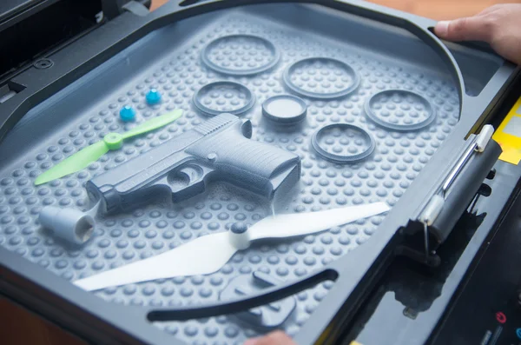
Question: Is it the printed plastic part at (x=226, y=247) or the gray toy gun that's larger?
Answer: the printed plastic part

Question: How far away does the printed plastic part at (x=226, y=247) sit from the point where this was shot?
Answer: ~0.688 m

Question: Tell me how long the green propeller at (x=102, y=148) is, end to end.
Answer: ~0.129 m

